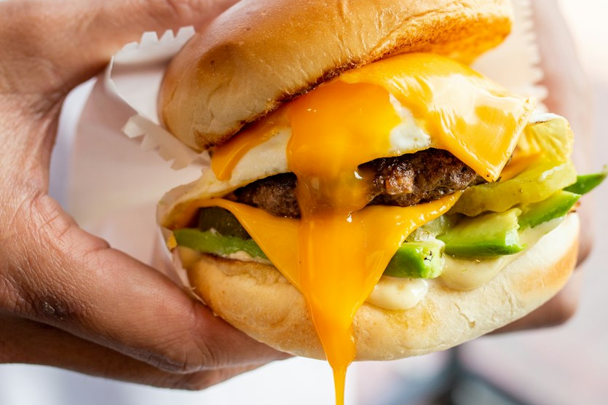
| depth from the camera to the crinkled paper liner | 38.4 cm. |
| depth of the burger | 33.3 cm. |
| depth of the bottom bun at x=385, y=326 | 33.3 cm. |
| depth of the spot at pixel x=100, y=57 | 35.6 cm. |
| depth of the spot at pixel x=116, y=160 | 38.4 cm. |
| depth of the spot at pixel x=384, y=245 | 32.9 cm. |
